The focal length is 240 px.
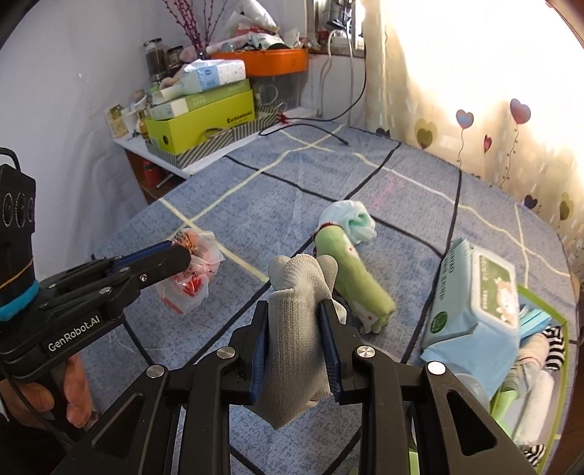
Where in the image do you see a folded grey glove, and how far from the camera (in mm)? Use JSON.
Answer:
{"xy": [297, 292], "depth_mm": 97}

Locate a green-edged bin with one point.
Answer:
[560,318]

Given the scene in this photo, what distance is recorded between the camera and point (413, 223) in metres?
0.308

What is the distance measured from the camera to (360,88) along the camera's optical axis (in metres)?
0.570

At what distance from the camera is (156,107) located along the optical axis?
440 millimetres

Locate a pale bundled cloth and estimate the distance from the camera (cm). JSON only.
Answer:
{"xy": [348, 219], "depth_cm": 24.9}

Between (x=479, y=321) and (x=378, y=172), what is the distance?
323 mm

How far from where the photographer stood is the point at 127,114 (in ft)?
2.244

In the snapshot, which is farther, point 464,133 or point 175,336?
point 464,133

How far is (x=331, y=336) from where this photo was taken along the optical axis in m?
0.087

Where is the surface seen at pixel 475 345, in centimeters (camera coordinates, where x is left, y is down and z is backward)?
(-15.1, 8.7, -13.3)

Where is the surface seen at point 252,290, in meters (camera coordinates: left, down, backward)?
(0.043, 0.057, -0.247)

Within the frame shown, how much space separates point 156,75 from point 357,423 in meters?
1.163

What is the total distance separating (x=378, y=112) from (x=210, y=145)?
0.405 metres

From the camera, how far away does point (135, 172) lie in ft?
2.937

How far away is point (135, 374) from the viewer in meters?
0.174

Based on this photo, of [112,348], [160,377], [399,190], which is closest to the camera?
[160,377]

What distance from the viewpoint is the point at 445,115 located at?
400mm

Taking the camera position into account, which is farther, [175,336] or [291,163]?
[291,163]

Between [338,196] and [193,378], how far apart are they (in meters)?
0.322
